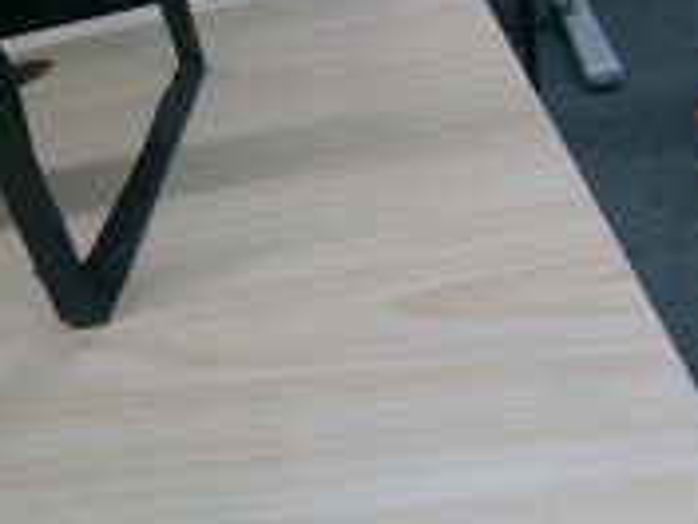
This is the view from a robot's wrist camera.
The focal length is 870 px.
1. How far is the spot at x=525, y=482 away from the spot at x=57, y=498? Report lengths in cm.
9.9
2. How far is the spot at x=644, y=502 away from the spot at x=600, y=21? Report lengths in cm.
200.2
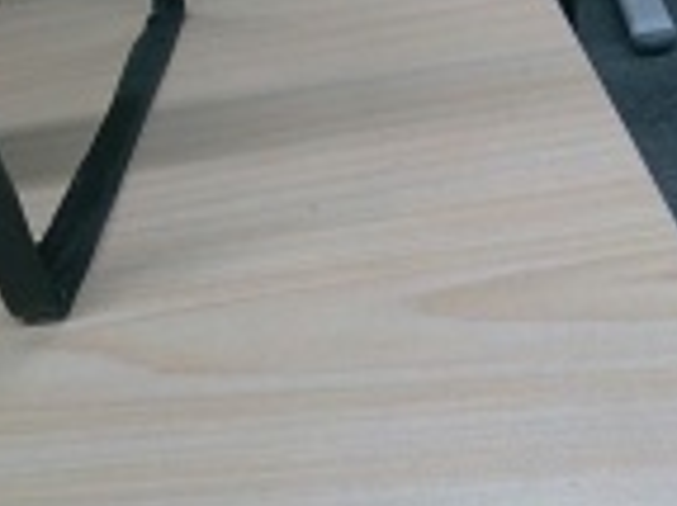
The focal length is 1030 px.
3. How far is the spot at x=565, y=144 away from the spot at x=674, y=503? Report lengths in cm.
12.1
4. How far is the spot at x=418, y=262 away from the spot at x=357, y=229? Report lengths in cm.
2.2
